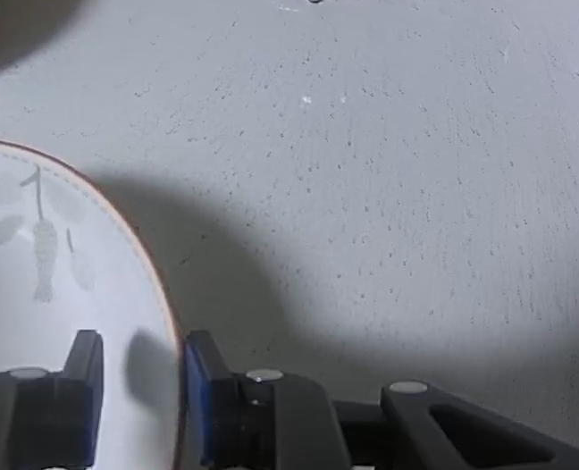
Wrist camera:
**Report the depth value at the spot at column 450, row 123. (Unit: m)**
0.273

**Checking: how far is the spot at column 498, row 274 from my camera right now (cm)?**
24.2

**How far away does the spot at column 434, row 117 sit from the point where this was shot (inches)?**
10.8

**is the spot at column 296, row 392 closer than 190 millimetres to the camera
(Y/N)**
Y

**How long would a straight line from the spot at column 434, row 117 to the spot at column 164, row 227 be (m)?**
0.122

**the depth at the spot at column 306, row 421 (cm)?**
8.7

